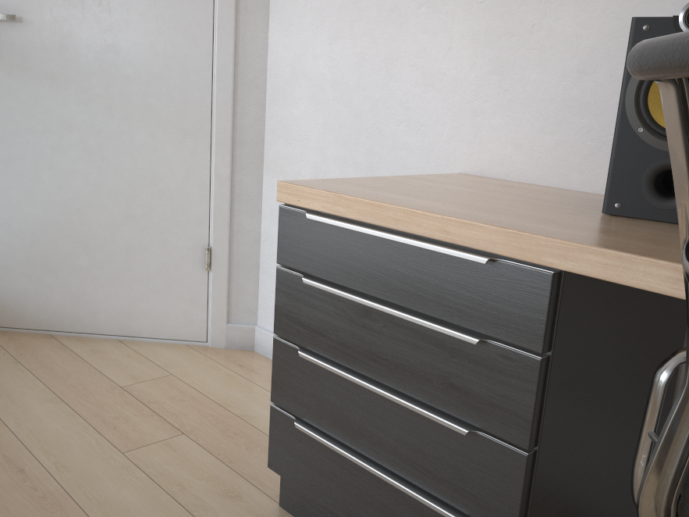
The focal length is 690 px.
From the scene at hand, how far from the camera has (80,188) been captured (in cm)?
242

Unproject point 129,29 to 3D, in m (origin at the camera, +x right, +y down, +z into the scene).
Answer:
(-0.71, -0.76, 2.30)

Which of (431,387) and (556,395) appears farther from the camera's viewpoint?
(431,387)

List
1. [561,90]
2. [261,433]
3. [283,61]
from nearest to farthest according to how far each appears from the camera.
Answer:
[561,90]
[261,433]
[283,61]

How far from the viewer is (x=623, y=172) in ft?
3.89

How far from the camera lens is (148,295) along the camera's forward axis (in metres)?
2.50

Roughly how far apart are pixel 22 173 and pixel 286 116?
0.97 meters

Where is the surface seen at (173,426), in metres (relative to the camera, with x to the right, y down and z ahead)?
(-0.48, 0.47, 1.92)

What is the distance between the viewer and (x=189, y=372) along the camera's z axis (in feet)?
7.53

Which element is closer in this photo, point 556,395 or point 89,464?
point 556,395

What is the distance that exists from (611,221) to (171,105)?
165 cm

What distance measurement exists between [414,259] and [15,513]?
105cm

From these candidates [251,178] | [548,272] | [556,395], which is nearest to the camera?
[548,272]

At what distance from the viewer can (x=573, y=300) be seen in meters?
1.01

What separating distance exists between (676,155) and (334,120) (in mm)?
1494

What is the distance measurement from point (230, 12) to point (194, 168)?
53 cm

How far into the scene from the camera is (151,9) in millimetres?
2281

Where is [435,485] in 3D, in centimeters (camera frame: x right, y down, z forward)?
(15, 38, 117)

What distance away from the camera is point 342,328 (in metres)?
1.29

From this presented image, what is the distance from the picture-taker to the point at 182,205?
2.43 metres

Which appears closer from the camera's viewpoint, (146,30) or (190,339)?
(146,30)

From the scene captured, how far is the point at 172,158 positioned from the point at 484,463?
1676 millimetres

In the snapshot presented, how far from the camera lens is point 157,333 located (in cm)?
253
